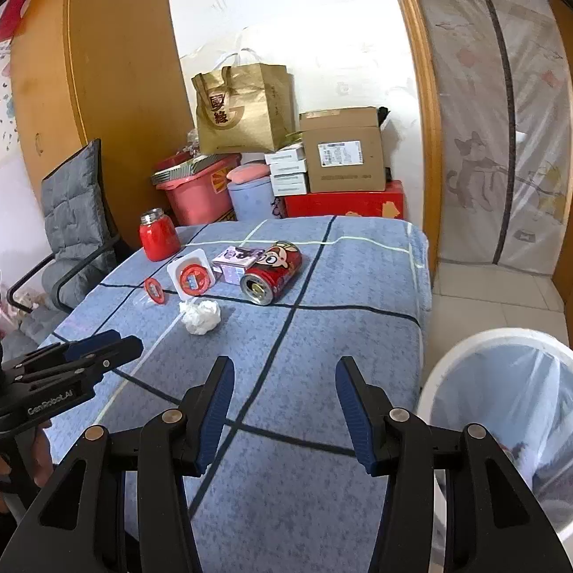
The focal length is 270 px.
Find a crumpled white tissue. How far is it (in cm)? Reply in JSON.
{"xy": [201, 316], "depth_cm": 29.9}
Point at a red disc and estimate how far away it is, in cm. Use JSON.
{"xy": [155, 291], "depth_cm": 38.6}
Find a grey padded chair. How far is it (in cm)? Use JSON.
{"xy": [73, 212], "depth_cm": 56.9}
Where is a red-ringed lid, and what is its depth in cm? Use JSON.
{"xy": [192, 279], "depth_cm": 38.3}
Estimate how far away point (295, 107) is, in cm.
81.9
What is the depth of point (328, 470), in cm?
16.5
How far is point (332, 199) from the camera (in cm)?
81.2
